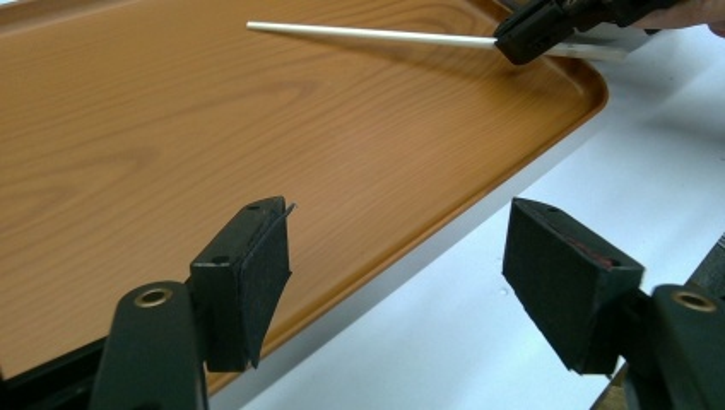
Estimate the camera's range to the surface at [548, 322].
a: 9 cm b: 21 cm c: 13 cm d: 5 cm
a
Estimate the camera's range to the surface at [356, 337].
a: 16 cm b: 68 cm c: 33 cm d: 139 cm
a
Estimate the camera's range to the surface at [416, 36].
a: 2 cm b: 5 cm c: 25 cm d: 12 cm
c
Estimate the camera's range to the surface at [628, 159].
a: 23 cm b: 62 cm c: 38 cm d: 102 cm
a
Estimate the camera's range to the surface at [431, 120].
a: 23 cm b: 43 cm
a
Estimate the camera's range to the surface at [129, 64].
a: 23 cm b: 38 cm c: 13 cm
a
